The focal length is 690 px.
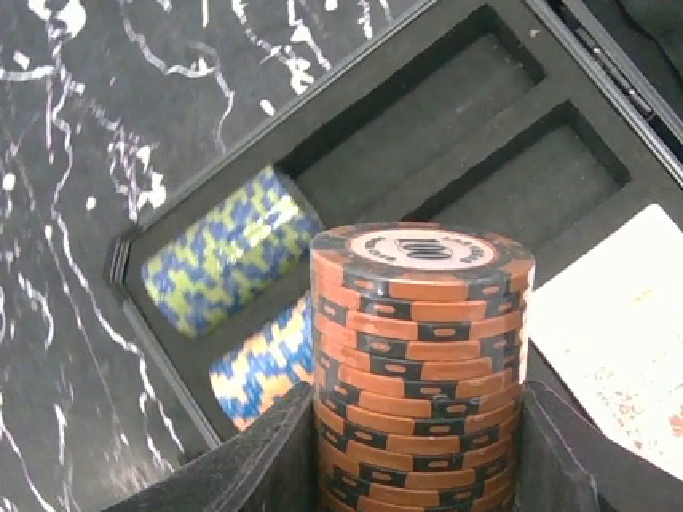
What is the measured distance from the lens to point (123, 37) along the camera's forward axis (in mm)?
377

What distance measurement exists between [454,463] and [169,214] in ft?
0.66

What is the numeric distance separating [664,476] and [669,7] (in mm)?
217

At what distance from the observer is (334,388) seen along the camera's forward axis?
0.391 ft

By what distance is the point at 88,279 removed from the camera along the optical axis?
1.184ft

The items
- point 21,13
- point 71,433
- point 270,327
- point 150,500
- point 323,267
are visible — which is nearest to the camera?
point 150,500

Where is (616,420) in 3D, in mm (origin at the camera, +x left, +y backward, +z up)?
(-96, -228, -57)

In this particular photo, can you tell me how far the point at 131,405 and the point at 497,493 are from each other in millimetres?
261

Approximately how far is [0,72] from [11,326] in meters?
0.13

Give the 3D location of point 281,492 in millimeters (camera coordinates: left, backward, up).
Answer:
(9, -104, -36)

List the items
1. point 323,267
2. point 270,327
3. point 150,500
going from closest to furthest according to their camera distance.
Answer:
point 150,500
point 323,267
point 270,327

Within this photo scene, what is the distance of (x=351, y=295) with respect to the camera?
112 millimetres

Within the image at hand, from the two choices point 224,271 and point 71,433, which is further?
point 71,433

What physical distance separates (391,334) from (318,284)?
0.059 feet

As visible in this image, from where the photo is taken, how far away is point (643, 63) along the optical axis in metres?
0.25

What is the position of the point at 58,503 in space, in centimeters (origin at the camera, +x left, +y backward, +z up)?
(13.7, -34.7, -12.1)

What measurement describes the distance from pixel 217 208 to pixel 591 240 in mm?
141

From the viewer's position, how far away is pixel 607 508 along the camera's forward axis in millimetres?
74

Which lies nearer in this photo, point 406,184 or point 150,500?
point 150,500

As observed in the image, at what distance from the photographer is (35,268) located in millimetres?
370

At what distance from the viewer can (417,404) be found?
11.1 cm

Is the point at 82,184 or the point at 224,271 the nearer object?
the point at 224,271

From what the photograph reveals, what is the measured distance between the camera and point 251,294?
0.905 feet
